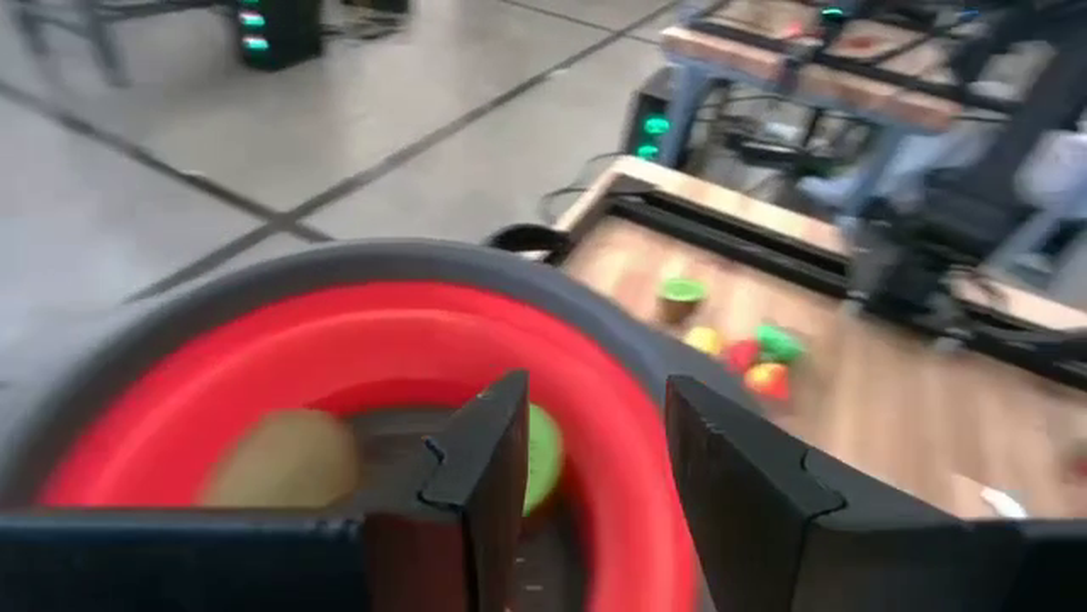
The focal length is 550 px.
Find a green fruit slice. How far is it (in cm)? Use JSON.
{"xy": [546, 436], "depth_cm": 21.1}
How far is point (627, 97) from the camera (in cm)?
353.2
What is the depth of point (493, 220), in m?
2.286
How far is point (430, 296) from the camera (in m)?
0.232
